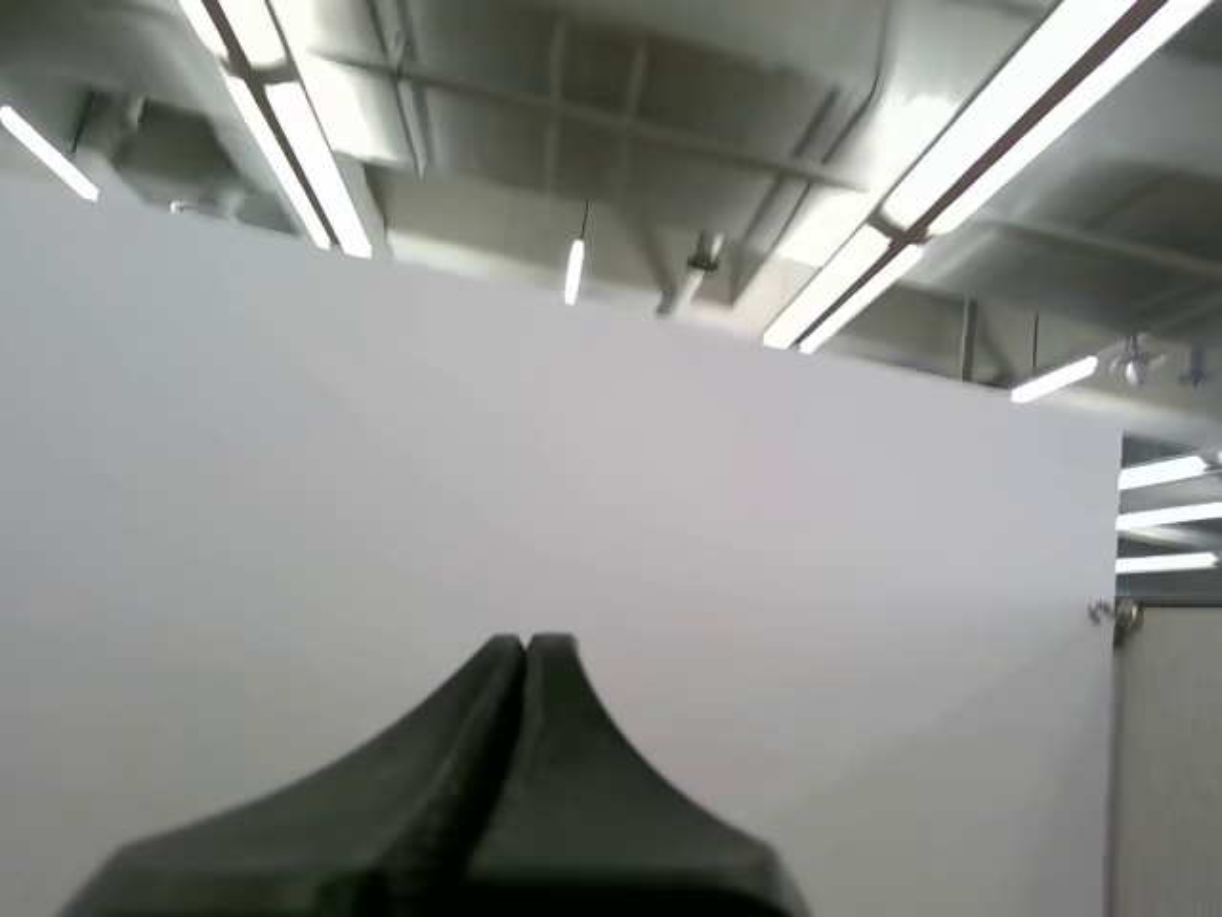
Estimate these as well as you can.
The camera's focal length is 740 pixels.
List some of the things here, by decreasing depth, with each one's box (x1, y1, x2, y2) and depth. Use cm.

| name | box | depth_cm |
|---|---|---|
| ceiling pipe | [960, 298, 980, 382] | 329.2 |
| fluorescent ceiling light | [1117, 502, 1222, 531] | 311.1 |
| ceiling pipe | [657, 231, 724, 315] | 309.7 |
| fluorescent ceiling light | [1119, 455, 1211, 491] | 301.6 |
| fluorescent ceiling light | [1010, 355, 1100, 403] | 300.0 |
| fluorescent ceiling light | [762, 225, 890, 350] | 219.5 |
| fluorescent ceiling light | [265, 82, 372, 258] | 215.1 |
| fluorescent ceiling light | [800, 245, 924, 353] | 213.6 |
| fluorescent ceiling light | [884, 0, 1211, 233] | 126.6 |
| metal hook | [1088, 600, 1144, 648] | 55.2 |
| gray partition panel | [1111, 608, 1222, 917] | 49.3 |

